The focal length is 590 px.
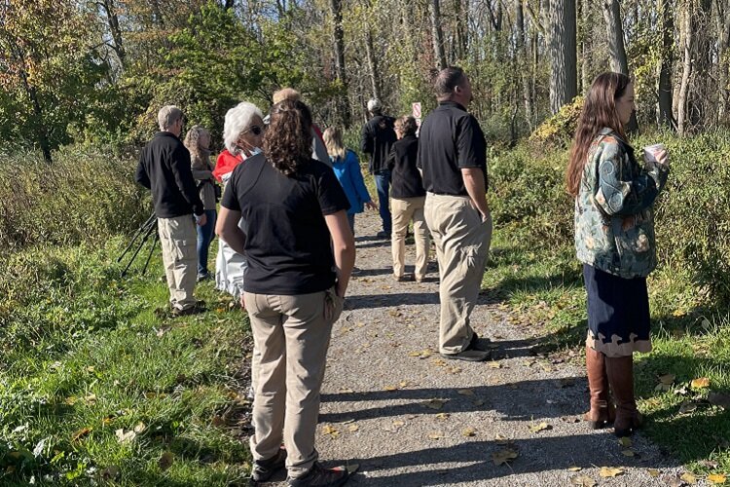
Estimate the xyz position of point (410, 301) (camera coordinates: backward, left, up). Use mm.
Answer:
(-6785, -518, -663)

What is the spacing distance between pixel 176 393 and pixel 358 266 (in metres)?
4.36

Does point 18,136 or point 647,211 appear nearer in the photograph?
point 647,211

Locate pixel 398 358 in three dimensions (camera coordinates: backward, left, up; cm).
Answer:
(-523, -30, -102)

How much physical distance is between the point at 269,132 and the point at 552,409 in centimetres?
273

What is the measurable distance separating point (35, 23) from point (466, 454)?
46.9 feet

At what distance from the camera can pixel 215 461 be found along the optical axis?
12.2ft

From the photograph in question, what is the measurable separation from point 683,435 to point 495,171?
7210 millimetres

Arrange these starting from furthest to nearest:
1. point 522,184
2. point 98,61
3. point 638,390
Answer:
point 98,61 > point 522,184 > point 638,390

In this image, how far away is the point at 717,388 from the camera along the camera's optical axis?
3953 mm

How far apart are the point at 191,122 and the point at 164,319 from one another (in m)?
16.0

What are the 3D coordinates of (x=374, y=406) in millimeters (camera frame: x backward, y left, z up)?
(-4410, -69, -1213)

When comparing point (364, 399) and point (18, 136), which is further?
point (18, 136)

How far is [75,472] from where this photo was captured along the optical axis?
3316mm

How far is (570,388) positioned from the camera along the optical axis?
175 inches

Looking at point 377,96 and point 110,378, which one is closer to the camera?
point 110,378

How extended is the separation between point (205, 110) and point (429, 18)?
9683mm

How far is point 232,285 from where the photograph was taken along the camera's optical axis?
14.8 feet

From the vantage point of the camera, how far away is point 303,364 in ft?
10.6

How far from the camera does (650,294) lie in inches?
223

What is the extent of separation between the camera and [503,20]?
36.7m

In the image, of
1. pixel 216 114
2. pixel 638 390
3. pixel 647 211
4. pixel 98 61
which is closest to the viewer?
pixel 647 211

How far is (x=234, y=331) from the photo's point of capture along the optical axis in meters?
5.82
